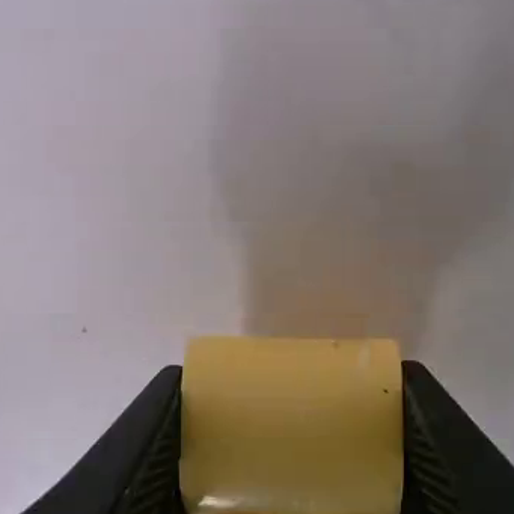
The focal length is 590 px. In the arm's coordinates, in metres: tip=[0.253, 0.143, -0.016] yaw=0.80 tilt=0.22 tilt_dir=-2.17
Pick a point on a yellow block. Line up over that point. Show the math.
Yellow block: pixel (293, 422)
Where the gripper would land: (298, 397)
Gap right in the image ≈ 0.001 m
Gap up in the image ≈ 0.006 m (measured parallel to the ground, though from here the point appears below the landing spot)
Image right, in the arm's axes = (cos(yaw), sin(yaw)) = (cos(0.80), sin(0.80)) = (0.697, 0.717)
Image up, in the arm's axes = (-sin(yaw), cos(yaw)) = (-0.717, 0.697)
Move = gap right · image right + gap up · image up = 0.001 · (0.697, 0.717) + 0.006 · (-0.717, 0.697) = (-0.004, 0.005) m
Target = tip + move = (0.253, 0.143) + (-0.004, 0.005) = (0.249, 0.148) m
Length of the move = √((-0.004)² + 0.005²) = 0.006 m
Lined up before moving (within 0.02 m)? 0.006 < 0.02, so yes
